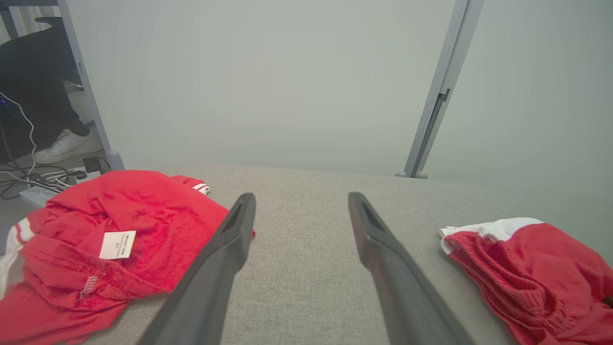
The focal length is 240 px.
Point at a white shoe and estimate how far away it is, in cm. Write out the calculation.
Pixel: (71, 145)
Edges: (62, 130), (69, 157)
Apparent size = √((69 - 62)² + (157 - 130)²) = 28 px
Actual size ≈ 14.6 cm
Depth = focal length × actual size / apparent size = 240 × 14.6 / 28 = 125.1 cm
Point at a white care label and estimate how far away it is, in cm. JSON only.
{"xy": [118, 241], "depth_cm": 21.1}
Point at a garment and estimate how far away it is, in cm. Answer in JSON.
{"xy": [77, 289], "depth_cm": 18.4}
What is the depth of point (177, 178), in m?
0.36
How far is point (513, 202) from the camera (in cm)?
40.3
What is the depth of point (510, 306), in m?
0.19
